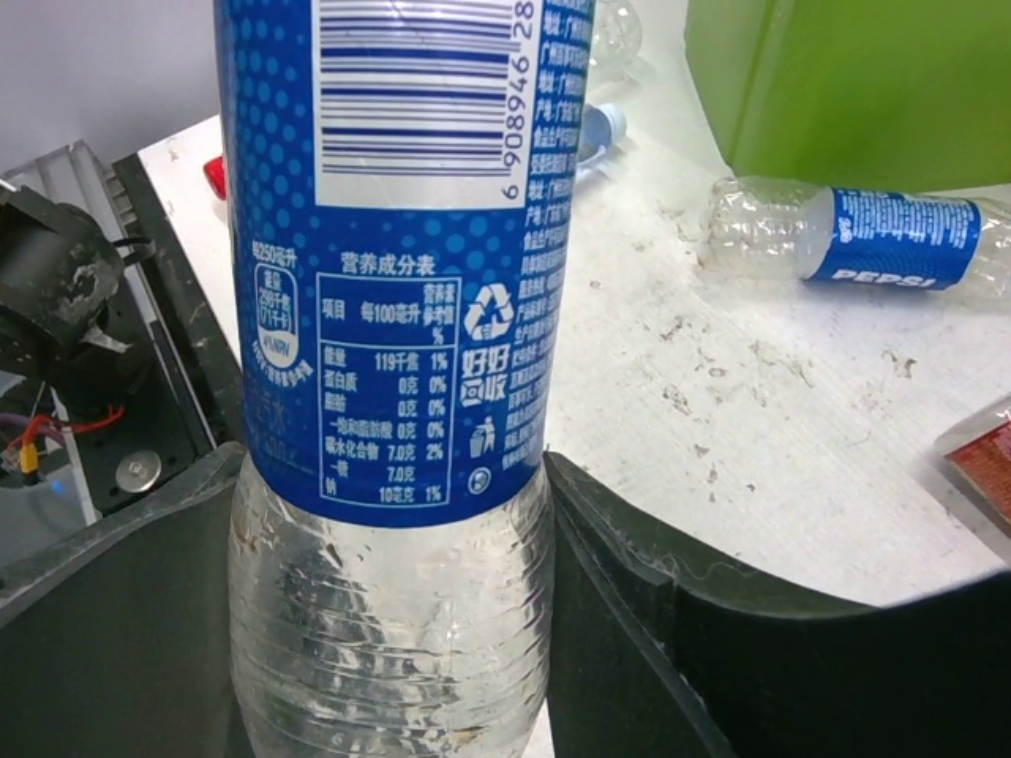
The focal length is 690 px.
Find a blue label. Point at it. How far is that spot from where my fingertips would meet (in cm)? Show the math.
Where the fingertips would meet: at (390, 462), depth ~ 14.9 cm
Blue label: at (402, 106), depth ~ 7.7 cm
Ahead = object depth - fingertip depth = 7.7 - 14.9 = -7.2 cm
Right of the fingertips ~ 0.3 cm
Down from the fingertips ~ -4.9 cm
Distance = sqrt(ahead**2 + right**2 + down**2) = sqrt((-7.2)**2 + 0.3**2 + (-4.9)**2) = 8.7 cm
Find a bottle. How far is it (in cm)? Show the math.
Position in the image: (792, 229)
Opposite edges: (885, 284), (894, 193)
Size in pixels = sqrt((894 - 885)**2 + (284 - 193)**2) = 91 px
Physical size ~ 5.3 cm
Depth = focal length * physical size / size in pixels = 690 * 5.3 / 91 = 40.2 cm
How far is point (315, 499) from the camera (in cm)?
9.9
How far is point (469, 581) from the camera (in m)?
0.103
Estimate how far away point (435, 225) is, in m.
0.082
